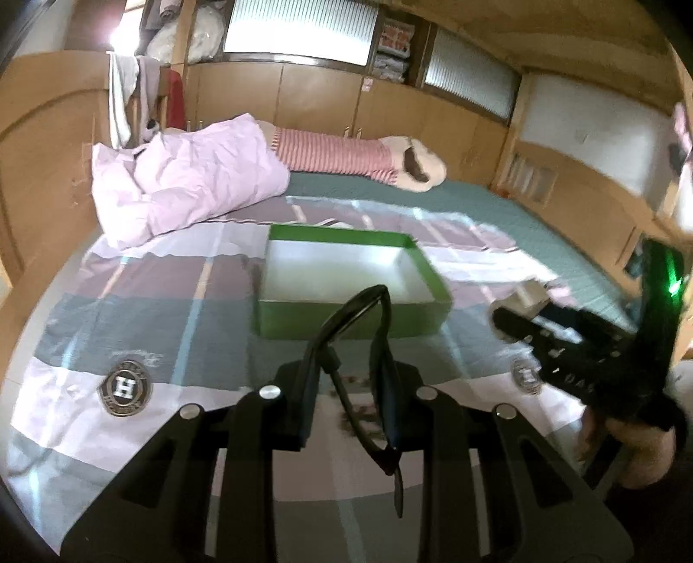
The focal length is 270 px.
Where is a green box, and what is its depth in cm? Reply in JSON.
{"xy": [316, 268], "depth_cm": 48.9}
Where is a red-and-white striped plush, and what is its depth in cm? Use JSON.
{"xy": [304, 151], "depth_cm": 96.0}
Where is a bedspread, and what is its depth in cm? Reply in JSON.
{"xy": [169, 303], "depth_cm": 35.0}
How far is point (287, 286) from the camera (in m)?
0.44
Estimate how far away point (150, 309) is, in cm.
33.0
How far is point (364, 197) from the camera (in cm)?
86.4
